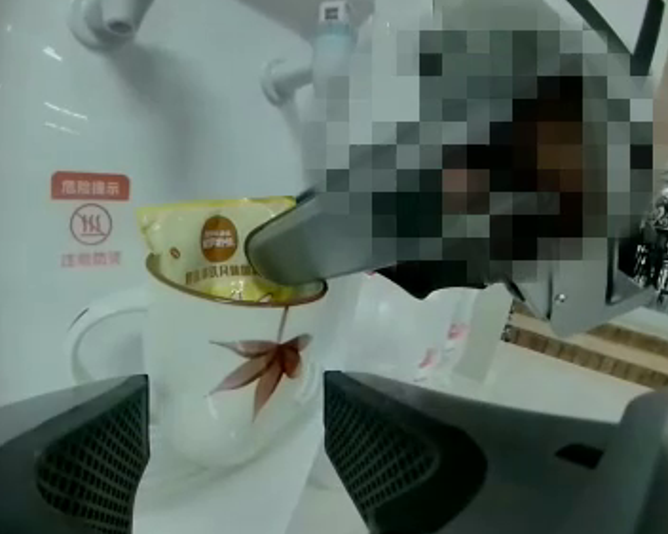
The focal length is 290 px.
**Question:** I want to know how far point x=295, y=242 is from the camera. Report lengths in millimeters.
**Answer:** Its depth is about 118 millimeters.

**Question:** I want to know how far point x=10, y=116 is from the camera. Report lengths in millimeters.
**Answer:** Its depth is about 122 millimeters.

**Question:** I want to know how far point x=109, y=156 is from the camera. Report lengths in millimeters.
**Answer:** Its depth is about 200 millimeters.

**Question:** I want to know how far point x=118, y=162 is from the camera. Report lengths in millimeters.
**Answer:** Its depth is about 209 millimeters.

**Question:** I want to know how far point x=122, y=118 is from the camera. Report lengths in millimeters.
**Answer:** Its depth is about 202 millimeters.

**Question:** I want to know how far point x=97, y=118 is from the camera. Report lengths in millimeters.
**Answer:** Its depth is about 184 millimeters.

